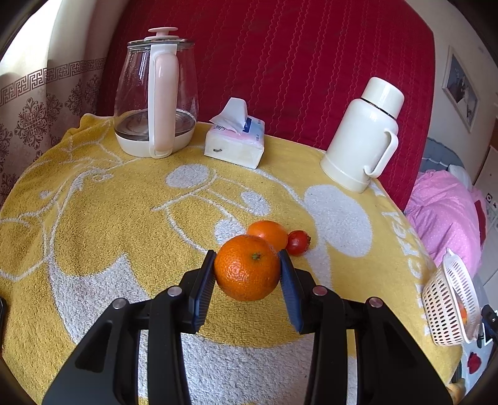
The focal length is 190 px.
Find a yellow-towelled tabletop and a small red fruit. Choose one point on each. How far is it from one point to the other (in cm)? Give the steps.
Yellow-towelled tabletop: pixel (93, 224), depth ~ 15.4 cm
Small red fruit: pixel (299, 242), depth ~ 19.2 cm
Offset across the image ~ 21.7 cm
Depth offset = 19.2 - 15.4 = 3.8 cm
Distance = sqrt(offset across the image**2 + depth offset**2) = sqrt(21.7**2 + 3.8**2) = 22.0 cm
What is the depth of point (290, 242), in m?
0.193
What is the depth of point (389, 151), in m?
0.263
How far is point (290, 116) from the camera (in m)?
0.679
